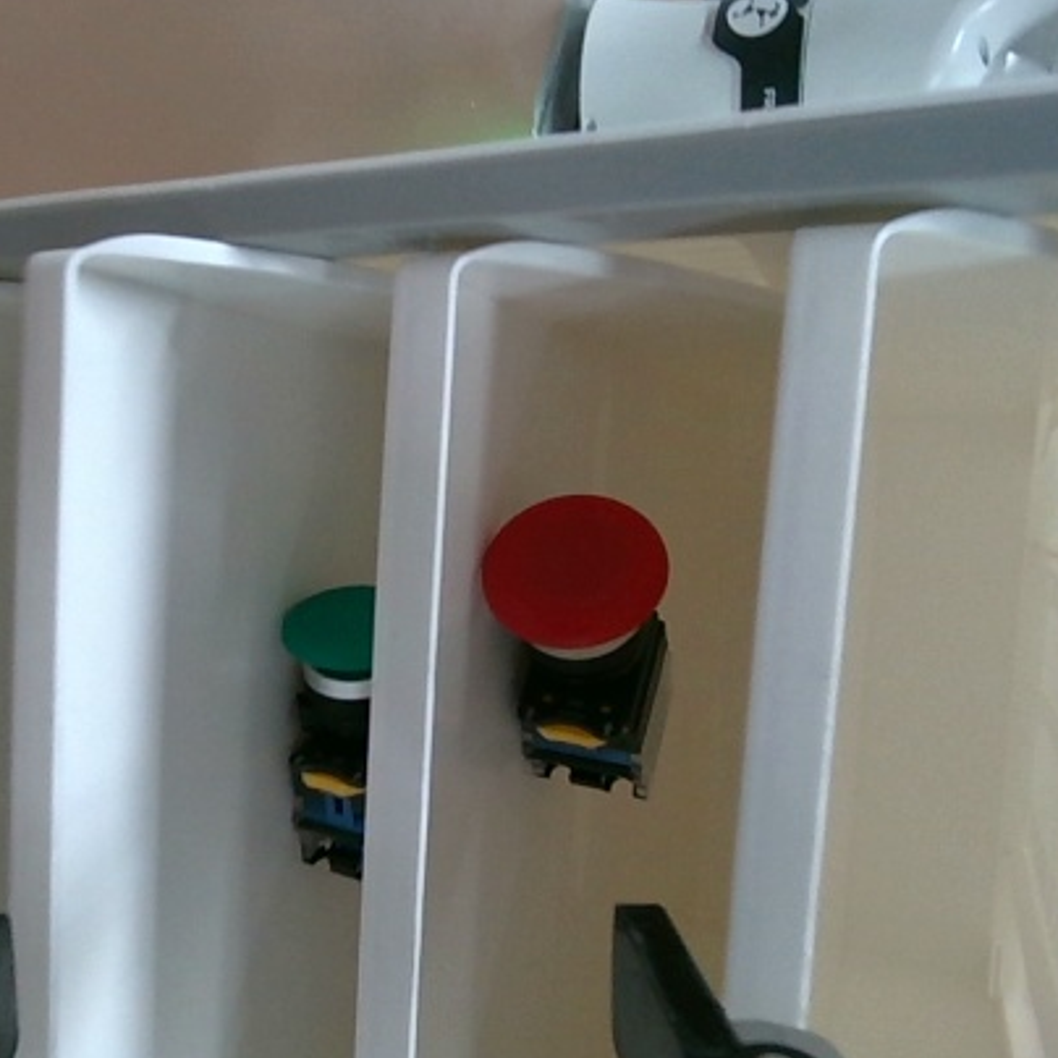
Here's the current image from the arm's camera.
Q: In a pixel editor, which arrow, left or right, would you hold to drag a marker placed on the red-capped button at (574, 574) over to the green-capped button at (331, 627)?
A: left
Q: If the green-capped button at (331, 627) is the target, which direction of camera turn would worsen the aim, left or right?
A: right
